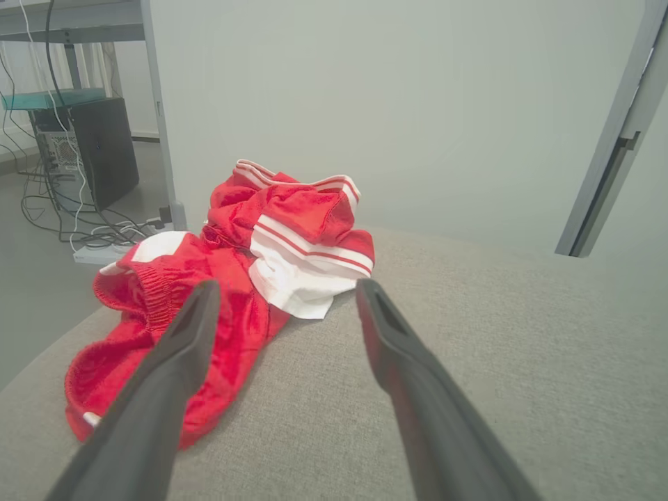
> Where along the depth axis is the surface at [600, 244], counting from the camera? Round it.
30in.
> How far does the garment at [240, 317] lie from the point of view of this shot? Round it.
10in.
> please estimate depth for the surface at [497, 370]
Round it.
10in.
